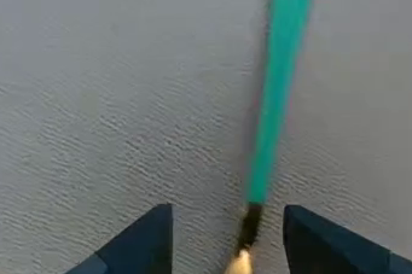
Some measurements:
[INFO] jaw tip to the teal-handled fork near (x=274, y=117) distance: 0.035 metres
